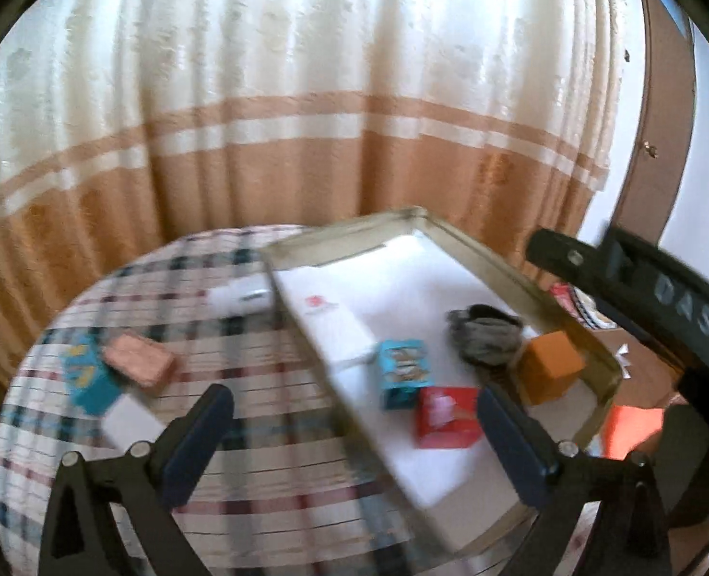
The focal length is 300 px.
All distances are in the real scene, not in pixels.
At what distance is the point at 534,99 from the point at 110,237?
845 mm

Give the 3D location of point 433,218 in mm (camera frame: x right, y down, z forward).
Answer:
(91, -81, 326)

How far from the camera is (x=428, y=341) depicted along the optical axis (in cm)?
23.7

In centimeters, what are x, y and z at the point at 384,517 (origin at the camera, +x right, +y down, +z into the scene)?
(1.9, 13.8, 13.7)

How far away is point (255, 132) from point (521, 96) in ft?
1.695

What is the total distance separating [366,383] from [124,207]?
20.31 inches

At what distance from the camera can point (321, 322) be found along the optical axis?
21.4 cm

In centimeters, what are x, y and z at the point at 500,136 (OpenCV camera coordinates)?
(30.9, -32.6, 51.0)

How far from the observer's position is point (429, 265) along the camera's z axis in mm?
312

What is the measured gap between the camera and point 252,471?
0.504 ft

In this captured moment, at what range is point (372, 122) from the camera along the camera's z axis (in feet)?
1.330

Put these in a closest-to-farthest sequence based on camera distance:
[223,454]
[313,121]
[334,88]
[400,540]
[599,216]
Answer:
[400,540] < [223,454] < [334,88] < [313,121] < [599,216]

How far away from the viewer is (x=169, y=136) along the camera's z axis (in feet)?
1.040

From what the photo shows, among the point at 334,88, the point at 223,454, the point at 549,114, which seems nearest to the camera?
the point at 223,454

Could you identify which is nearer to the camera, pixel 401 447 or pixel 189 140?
pixel 401 447

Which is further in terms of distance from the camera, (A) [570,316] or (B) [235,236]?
(B) [235,236]

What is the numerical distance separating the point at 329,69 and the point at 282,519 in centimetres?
44.9

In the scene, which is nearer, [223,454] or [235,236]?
[223,454]

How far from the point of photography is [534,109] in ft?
1.381

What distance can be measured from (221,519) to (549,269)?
0.224 metres

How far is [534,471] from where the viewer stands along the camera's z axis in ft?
0.186

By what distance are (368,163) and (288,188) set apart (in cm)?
13.7

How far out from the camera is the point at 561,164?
0.454m
